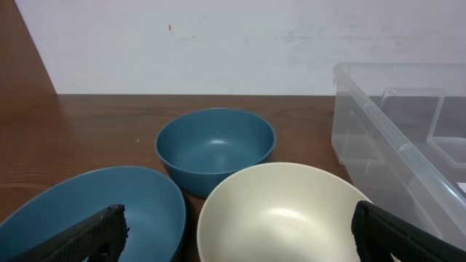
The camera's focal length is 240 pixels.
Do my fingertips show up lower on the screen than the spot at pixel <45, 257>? no
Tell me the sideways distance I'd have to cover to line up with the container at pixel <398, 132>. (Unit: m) 0.140 to the right
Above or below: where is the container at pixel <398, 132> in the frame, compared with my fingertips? above
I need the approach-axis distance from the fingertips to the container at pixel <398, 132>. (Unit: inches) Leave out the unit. 4.3
